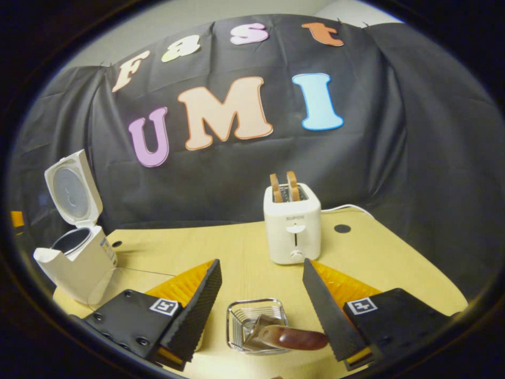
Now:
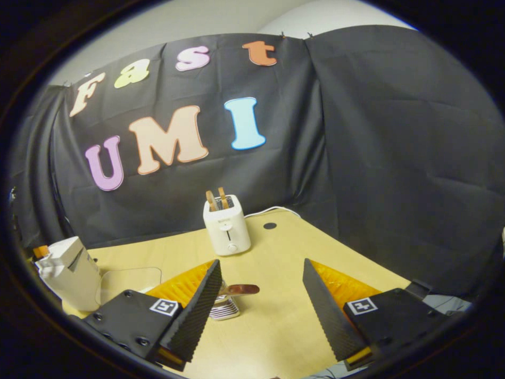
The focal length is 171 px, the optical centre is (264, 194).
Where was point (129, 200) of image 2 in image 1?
[173, 179]
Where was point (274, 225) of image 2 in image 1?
[348, 228]
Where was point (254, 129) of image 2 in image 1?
[329, 108]
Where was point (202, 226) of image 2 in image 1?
[259, 219]
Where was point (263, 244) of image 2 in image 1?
[334, 252]
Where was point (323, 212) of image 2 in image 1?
[396, 217]
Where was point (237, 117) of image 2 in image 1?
[308, 93]
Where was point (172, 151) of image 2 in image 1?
[228, 126]
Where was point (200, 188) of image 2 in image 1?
[261, 170]
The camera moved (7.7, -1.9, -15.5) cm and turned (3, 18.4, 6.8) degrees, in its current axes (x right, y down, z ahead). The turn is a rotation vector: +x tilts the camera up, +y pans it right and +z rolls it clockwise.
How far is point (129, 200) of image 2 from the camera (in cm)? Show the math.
Match in image 1: (173, 179)
Lens distortion: too large to triangulate
Depth ~ 71.2 cm
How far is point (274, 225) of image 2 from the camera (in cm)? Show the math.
Match in image 1: (348, 228)
Lens distortion: too large to triangulate
Depth ~ 73.4 cm
